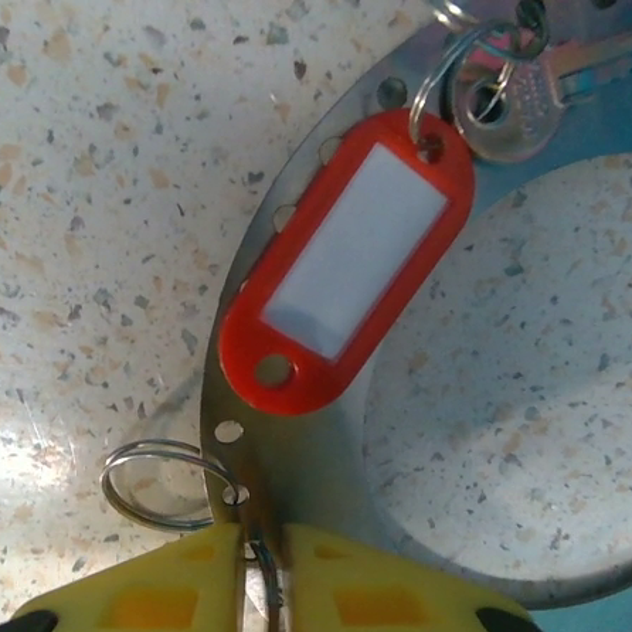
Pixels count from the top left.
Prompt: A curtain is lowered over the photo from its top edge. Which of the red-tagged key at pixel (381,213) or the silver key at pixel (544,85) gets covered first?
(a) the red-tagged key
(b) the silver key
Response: b

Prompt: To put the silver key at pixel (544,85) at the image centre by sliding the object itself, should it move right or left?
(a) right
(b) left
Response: b

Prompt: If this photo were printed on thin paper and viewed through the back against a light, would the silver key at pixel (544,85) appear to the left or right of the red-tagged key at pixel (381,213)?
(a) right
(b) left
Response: b

